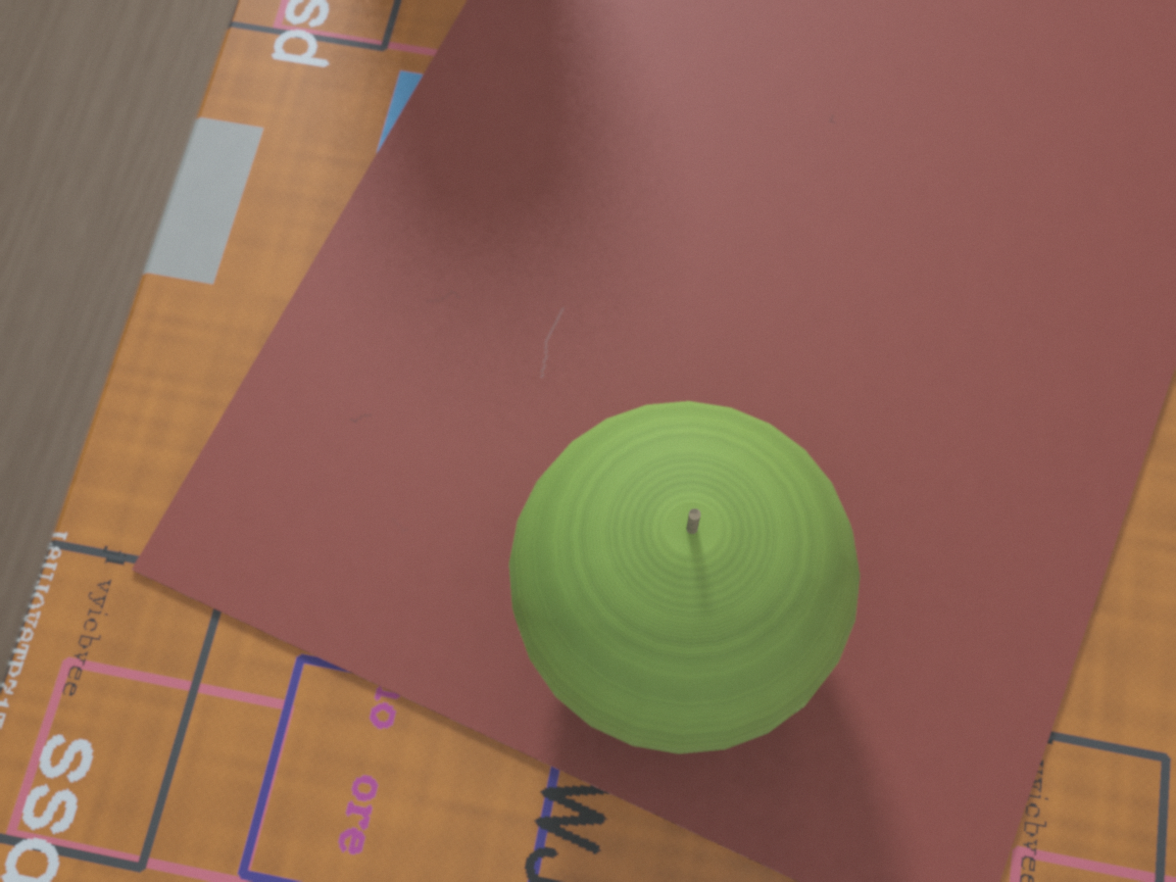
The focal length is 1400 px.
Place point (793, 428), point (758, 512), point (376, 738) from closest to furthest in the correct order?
point (758, 512) → point (376, 738) → point (793, 428)

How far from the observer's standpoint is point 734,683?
29.9 cm

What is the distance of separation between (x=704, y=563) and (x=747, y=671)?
2.5 cm

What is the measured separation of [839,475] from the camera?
0.381m

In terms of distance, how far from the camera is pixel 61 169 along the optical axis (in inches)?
59.30

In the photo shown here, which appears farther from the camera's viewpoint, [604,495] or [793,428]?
[793,428]

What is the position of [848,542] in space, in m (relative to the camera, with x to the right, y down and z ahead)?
(0.059, 0.023, 0.317)

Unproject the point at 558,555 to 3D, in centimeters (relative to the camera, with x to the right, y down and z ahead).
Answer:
(-0.7, 2.5, 30.6)

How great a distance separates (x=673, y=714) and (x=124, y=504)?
0.561 ft

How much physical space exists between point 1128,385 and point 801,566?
0.471ft

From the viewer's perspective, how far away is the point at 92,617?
1.220 ft

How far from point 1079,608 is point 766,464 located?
0.114 meters

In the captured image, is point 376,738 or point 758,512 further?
point 376,738

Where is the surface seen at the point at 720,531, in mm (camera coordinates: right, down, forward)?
(28, 19, 297)

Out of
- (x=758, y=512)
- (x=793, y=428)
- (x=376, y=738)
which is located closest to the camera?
(x=758, y=512)

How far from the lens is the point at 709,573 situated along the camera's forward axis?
0.968 feet

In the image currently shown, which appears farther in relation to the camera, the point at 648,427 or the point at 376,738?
the point at 376,738

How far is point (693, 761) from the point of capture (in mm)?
355

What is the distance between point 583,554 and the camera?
30.2 centimetres

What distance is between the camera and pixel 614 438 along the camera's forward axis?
0.316 metres

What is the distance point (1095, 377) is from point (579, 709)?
0.179 metres

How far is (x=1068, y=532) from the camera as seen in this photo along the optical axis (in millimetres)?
375

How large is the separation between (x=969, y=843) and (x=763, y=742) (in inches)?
2.19
